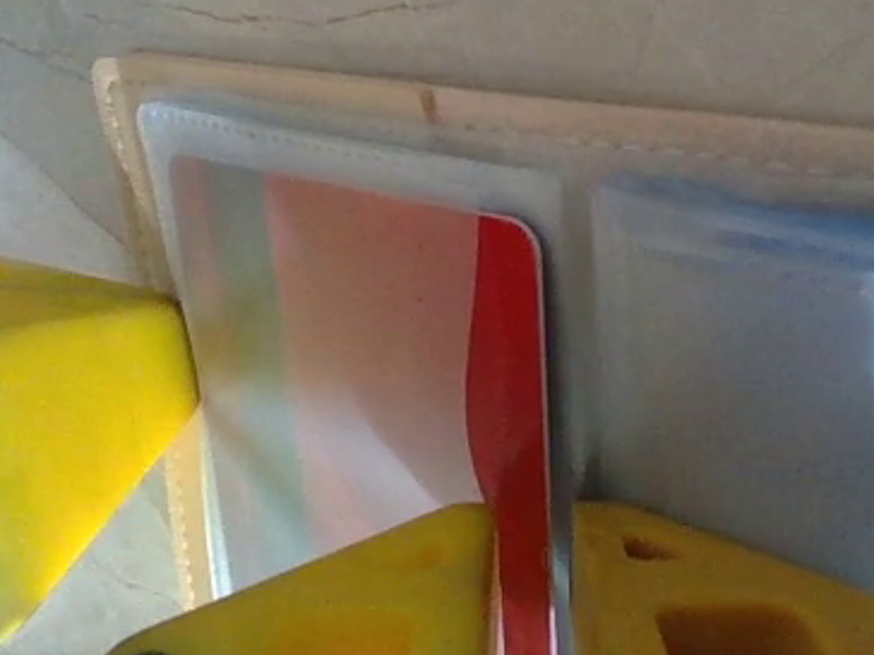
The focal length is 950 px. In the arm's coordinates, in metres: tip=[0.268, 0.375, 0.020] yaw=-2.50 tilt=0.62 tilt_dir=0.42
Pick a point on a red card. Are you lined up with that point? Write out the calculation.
Red card: pixel (390, 344)
Spot straight below the gripper: (543, 544)
Offset right in the picture ≈ -0.020 m
Offset up in the picture ≈ 0.016 m
Picture right, in the arm's axes = (cos(yaw), sin(yaw)) = (cos(-2.50), sin(-2.50)) = (-0.801, -0.598)
Picture up, in the arm's axes = (-sin(yaw), cos(yaw)) = (0.598, -0.801)
Move = offset right × picture right + offset up × picture up = -0.020 × (-0.801, -0.598) + 0.016 × (0.598, -0.801) = (0.026, -0.001) m
Goal = tip + move = (0.268, 0.375) + (0.026, -0.001) = (0.294, 0.374) m
Length of the move = √(0.026² + (-0.001)²) = 0.026 m
Lined up (within 0.02 m)? 0.026 ≥ 0.02, so no
